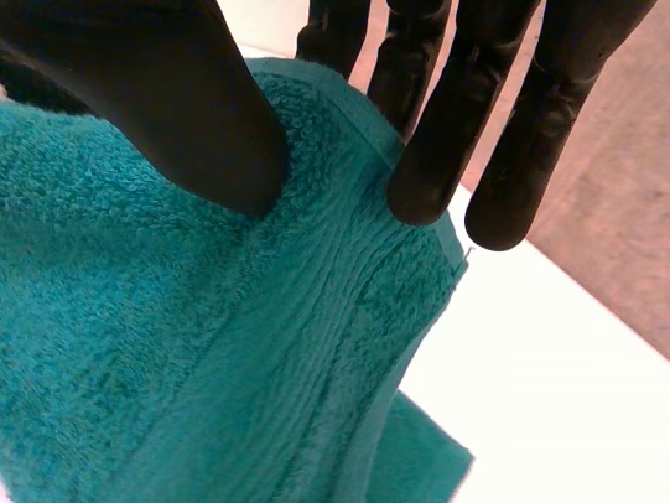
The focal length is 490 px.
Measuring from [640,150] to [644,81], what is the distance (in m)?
0.086

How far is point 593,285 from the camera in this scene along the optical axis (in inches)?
25.73

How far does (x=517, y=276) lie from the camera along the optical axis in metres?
0.589

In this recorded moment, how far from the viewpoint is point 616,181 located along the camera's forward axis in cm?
62.1

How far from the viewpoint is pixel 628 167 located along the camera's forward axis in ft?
1.998

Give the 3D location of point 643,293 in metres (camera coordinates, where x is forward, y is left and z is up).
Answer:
(0.612, -0.395, -0.053)

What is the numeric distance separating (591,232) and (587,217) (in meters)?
0.021

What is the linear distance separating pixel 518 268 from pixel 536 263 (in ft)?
0.195

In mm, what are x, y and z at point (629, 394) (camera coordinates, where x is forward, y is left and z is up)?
(493, -302, -146)

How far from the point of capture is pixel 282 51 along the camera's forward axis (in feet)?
3.049

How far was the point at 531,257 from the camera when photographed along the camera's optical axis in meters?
0.664

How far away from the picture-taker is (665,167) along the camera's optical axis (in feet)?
1.904

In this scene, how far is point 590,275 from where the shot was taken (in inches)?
25.83

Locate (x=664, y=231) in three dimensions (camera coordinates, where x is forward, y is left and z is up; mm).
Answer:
(588, -408, 25)

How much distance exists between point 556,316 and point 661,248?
176 mm

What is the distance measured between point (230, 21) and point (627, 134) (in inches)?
25.33

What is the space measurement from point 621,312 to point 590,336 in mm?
119

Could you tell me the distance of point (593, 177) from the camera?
640 mm
